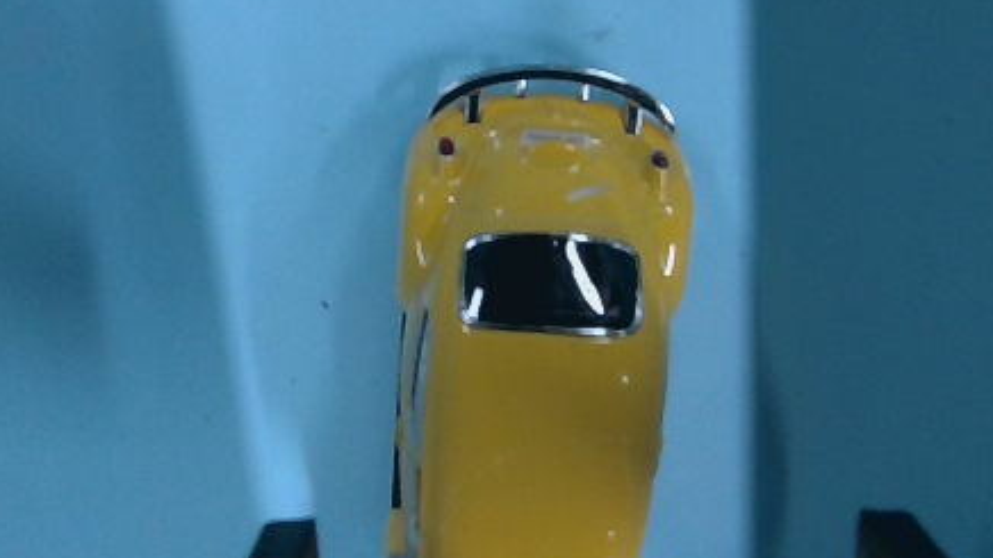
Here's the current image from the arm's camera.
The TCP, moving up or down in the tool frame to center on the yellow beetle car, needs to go 5.2 centimetres up.
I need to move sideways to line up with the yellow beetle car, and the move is 0.5 centimetres to the left.
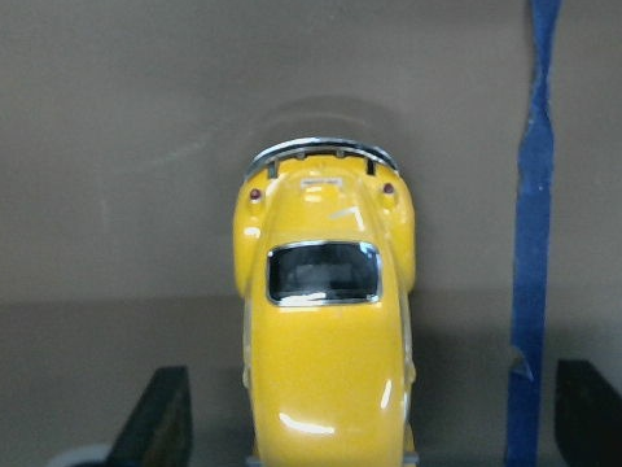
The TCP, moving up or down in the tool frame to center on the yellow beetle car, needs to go 3.5 centimetres up.
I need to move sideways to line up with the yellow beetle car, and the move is 1.1 centimetres to the left.
